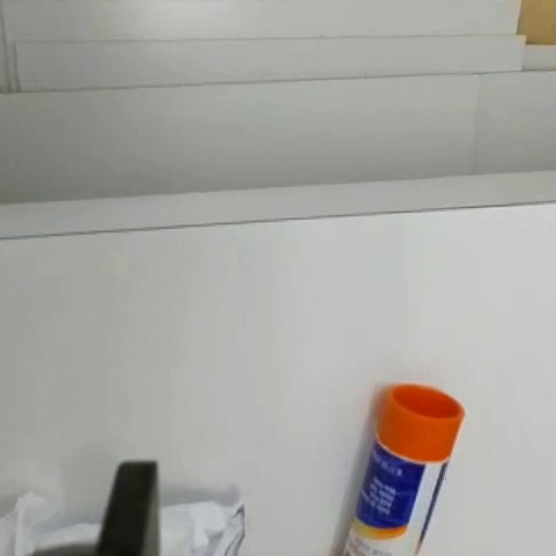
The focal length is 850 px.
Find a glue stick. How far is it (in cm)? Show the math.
Pixel: (421, 416)
Edge pixels: (356, 505), (426, 528)
Size in pixels = √((426 − 356)² + (528 − 505)²) = 74 px
True size ≈ 2.5 cm
Distance from the camera = focal length × true size ÷ size in pixels = 850 × 2.5 ÷ 74 = 28.7 cm
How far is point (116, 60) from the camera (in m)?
0.36
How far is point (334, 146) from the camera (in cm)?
39.1
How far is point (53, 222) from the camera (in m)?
0.27
